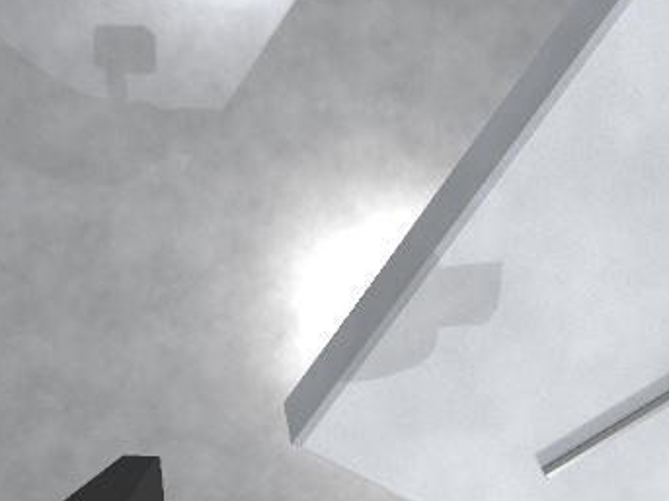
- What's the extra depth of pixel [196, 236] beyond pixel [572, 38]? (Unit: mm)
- Pixel [196, 236] sits 964 mm further back.
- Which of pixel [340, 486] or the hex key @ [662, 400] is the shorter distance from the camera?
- The hex key @ [662, 400], it seems.
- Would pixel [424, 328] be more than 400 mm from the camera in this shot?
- No.
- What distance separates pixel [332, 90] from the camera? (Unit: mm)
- 1132 mm or so.
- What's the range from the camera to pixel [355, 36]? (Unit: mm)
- Estimated at 1111 mm.
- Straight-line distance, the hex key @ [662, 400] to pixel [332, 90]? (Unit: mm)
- They're about 940 mm apart.
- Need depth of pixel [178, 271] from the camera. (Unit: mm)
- About 1188 mm from the camera.
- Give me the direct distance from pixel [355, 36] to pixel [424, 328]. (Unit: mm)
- The distance is about 946 mm.
